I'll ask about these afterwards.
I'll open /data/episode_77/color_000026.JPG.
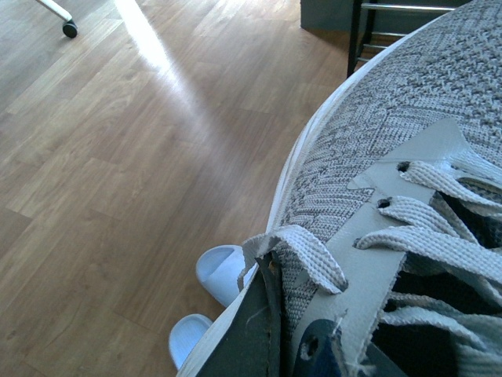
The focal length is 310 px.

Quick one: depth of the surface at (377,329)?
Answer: 78 millimeters
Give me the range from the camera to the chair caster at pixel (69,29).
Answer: 1241 millimeters
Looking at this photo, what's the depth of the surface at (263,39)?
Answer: 1008 millimeters
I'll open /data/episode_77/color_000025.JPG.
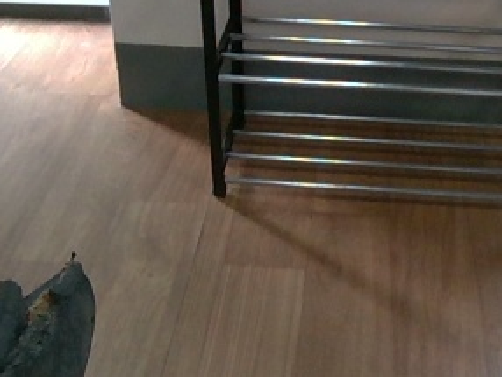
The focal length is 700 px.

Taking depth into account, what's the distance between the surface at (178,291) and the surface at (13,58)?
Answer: 743 millimeters
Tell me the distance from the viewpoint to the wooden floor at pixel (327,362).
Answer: 731 millimeters
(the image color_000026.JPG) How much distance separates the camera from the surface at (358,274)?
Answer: 71 millimeters
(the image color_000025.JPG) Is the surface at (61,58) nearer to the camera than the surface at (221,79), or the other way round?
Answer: the surface at (221,79)
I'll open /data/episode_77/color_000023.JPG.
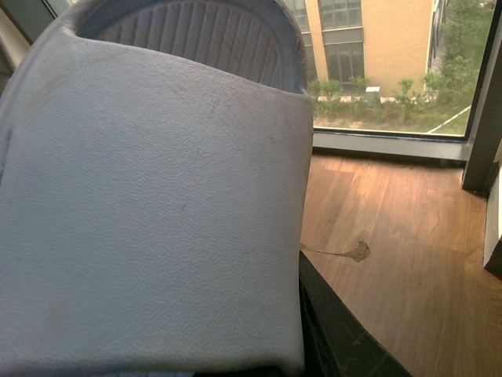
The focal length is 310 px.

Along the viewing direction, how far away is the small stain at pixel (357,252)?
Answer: 744 millimeters
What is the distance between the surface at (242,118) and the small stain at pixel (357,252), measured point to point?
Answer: 736 millimeters
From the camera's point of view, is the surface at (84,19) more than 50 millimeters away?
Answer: yes
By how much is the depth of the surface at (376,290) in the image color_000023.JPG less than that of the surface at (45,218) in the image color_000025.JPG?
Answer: 273 millimeters
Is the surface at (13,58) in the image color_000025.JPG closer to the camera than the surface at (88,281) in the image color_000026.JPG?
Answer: no
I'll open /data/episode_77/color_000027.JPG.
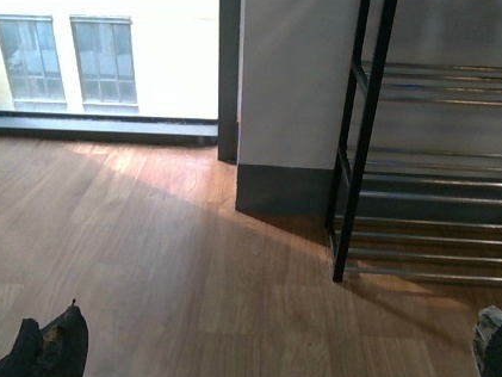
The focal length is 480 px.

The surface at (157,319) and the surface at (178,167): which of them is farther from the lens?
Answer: the surface at (178,167)
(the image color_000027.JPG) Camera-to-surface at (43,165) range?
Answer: 1268 millimeters
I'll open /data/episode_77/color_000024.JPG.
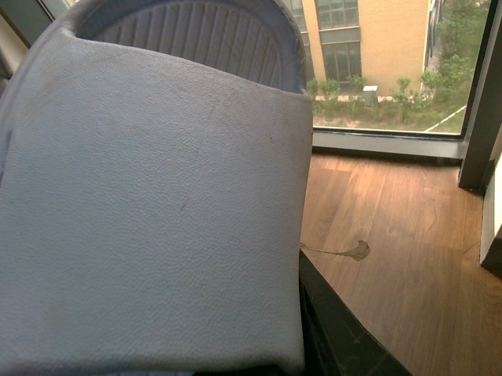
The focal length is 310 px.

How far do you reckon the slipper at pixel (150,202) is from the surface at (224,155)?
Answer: 18 millimeters
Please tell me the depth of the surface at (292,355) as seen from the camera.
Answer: 62 millimeters
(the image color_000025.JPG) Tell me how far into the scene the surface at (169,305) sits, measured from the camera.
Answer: 803 millimeters
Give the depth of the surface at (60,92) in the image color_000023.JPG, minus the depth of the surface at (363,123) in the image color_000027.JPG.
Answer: -667 millimeters
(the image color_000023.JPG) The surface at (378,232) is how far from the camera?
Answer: 767 millimeters
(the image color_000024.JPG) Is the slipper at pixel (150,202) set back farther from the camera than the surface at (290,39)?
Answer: no
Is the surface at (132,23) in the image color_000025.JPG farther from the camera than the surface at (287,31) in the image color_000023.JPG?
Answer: yes
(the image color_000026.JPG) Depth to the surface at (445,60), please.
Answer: 118 millimeters
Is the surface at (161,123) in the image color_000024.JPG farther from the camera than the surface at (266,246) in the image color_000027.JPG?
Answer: no
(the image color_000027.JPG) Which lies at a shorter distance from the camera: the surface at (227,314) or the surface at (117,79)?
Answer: the surface at (227,314)
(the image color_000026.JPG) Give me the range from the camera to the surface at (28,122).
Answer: 969 millimeters
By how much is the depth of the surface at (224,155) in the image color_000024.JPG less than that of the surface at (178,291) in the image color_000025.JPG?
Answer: 753 millimeters
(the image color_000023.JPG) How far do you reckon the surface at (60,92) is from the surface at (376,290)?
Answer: 710 millimeters
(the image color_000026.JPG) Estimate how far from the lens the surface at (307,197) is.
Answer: 104 millimeters
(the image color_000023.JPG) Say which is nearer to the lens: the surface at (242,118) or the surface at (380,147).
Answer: the surface at (242,118)
